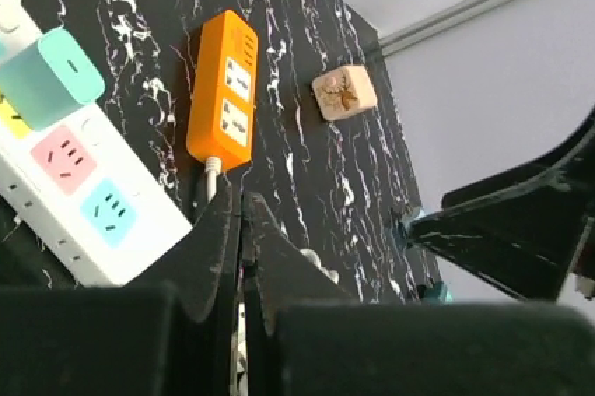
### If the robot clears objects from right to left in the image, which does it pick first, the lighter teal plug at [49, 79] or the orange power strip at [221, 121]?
The orange power strip

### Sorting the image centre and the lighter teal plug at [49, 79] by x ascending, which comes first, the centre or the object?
The object

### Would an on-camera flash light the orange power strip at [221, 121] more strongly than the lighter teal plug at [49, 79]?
No

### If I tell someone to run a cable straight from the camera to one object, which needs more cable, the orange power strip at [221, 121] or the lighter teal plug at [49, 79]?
The orange power strip

